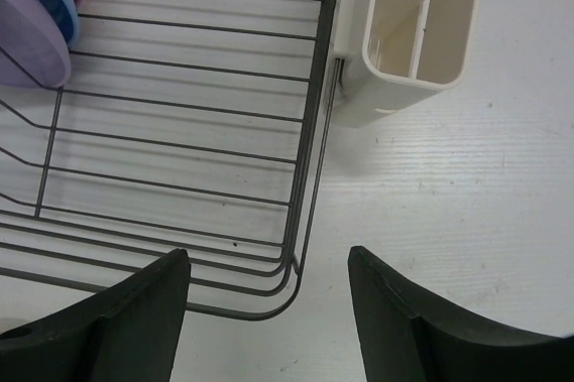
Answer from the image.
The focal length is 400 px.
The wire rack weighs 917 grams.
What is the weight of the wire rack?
The wire rack weighs 917 grams.

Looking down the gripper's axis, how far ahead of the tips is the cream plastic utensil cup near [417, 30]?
11.3 centimeters

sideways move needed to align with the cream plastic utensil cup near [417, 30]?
right 7.3 centimeters

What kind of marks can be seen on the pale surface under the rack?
It has a few small dark specks scattered over it.

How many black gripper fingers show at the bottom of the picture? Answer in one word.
Two

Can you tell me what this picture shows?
A dark wire rack with a cream plastic holder attached to its side sits on a pale surface, with purple and blue items in a corner and black gripper fingers in front.

